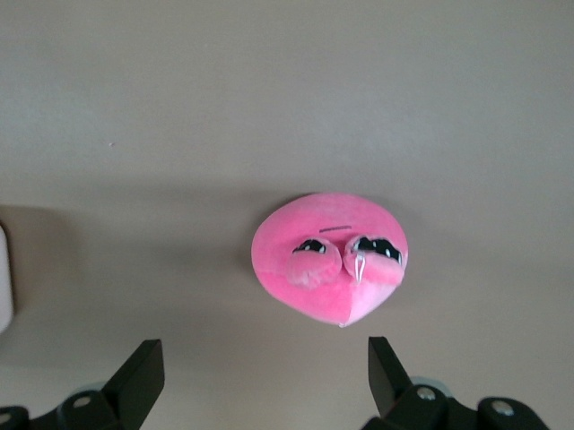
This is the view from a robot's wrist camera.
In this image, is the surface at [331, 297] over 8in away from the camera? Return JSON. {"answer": true}
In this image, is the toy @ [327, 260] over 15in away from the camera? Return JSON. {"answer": false}
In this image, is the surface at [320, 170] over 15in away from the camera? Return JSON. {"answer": true}
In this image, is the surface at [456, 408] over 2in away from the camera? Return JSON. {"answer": true}
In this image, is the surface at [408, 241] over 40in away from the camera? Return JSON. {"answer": false}
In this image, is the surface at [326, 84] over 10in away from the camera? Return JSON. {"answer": true}
